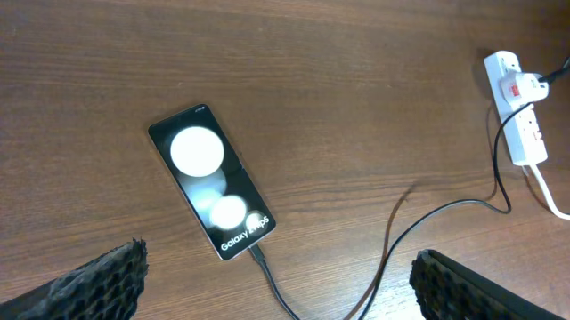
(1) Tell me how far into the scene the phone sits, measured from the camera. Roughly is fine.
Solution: Its depth is about 31 cm.
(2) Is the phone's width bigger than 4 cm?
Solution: Yes
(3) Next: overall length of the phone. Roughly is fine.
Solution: 16 cm.
